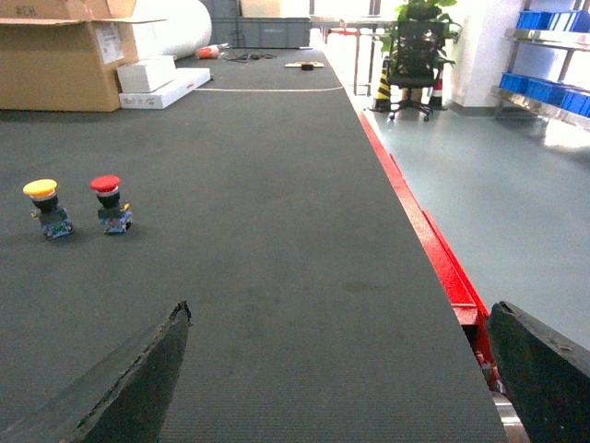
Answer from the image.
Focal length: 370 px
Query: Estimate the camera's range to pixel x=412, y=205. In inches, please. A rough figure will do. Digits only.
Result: 25
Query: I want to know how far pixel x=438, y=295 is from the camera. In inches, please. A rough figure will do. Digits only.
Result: 17
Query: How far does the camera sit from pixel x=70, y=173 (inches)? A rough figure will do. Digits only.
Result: 29
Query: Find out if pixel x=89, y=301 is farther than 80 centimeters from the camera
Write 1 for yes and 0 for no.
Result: 0
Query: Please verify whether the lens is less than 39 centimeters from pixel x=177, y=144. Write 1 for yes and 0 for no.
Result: 0
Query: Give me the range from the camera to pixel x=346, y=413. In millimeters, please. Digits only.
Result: 307
